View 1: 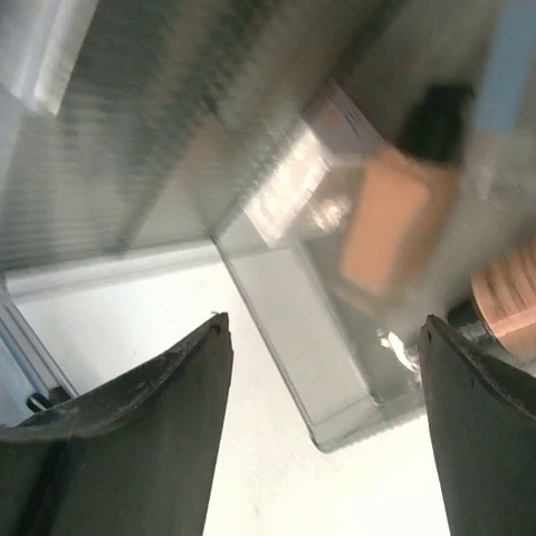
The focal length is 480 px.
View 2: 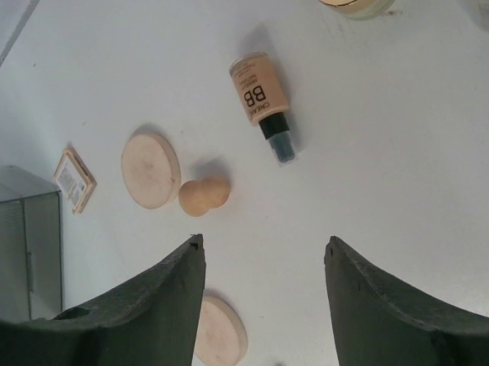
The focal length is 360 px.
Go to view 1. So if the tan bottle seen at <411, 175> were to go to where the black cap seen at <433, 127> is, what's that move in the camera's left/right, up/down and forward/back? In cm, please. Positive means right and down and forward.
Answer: (+1, -2, +1)
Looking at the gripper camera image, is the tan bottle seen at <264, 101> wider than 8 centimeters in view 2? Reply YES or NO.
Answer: NO
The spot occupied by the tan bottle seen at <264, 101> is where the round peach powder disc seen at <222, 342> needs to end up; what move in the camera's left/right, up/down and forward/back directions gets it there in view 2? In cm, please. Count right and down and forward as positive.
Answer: (+5, -24, -12)
